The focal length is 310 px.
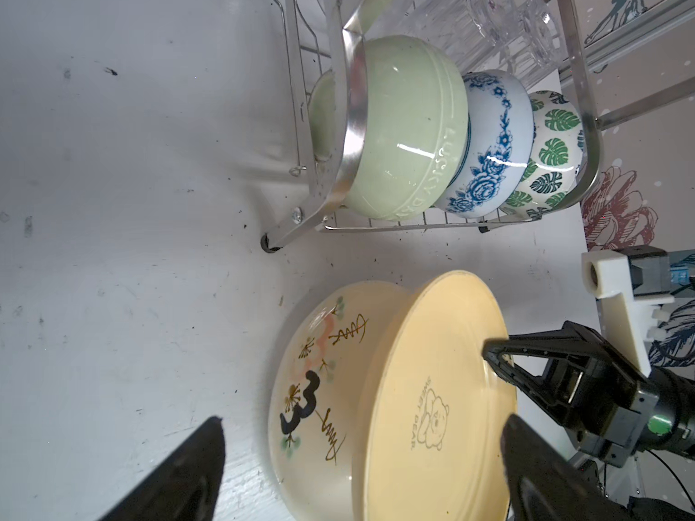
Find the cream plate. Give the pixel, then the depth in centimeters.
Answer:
(319, 389), 26.1 centimeters

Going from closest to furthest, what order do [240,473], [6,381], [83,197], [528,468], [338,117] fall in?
[528,468], [338,117], [6,381], [83,197], [240,473]

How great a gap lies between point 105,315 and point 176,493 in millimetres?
171

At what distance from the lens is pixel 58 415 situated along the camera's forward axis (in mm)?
187

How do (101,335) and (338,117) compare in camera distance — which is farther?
(101,335)

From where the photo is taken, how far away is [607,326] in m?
0.243

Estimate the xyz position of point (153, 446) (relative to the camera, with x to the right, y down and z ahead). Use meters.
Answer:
(-0.124, 0.112, 0.208)

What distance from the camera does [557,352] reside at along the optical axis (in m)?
0.242

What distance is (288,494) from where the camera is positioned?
0.226 metres

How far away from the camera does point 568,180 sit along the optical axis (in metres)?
0.273

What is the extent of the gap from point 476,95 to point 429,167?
90mm

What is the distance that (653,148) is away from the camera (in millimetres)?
583

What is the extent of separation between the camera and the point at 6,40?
0.632 ft

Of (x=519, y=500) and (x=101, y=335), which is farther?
(x=101, y=335)

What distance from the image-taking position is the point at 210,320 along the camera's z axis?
23.4 centimetres

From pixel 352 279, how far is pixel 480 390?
150 millimetres

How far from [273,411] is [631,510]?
1.661 feet

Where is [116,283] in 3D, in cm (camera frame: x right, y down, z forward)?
(-14.8, 1.3, 20.7)
